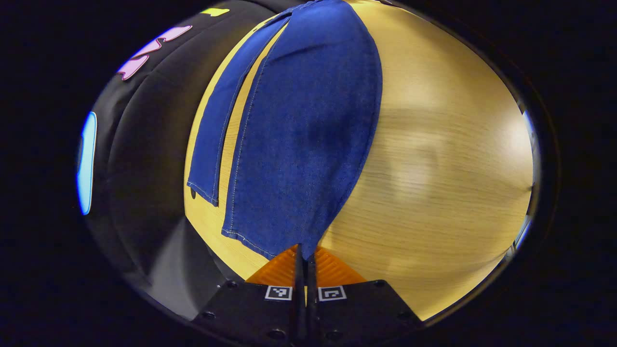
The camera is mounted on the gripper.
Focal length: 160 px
### In this picture, how far from the camera is point (241, 229), in mm?
Roughly 196mm

### I need the actual distance from point (282, 112) to point (196, 177), not the on-screen one. Use mm.
Roughly 308mm

### whether point (196, 177) is farther from the viewer than point (326, 229)
Yes

